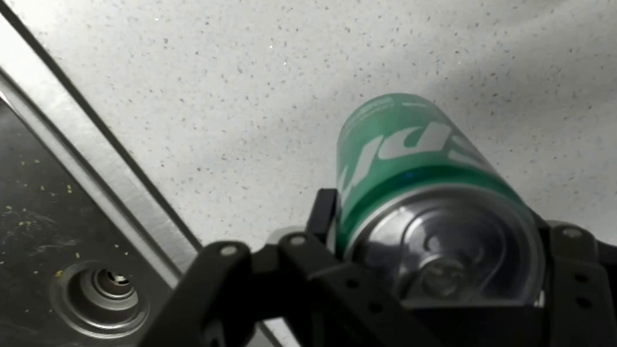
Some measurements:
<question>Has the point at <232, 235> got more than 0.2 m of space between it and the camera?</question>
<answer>yes</answer>
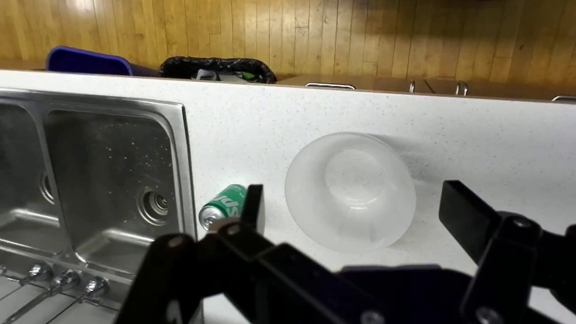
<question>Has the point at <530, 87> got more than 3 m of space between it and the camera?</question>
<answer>no</answer>
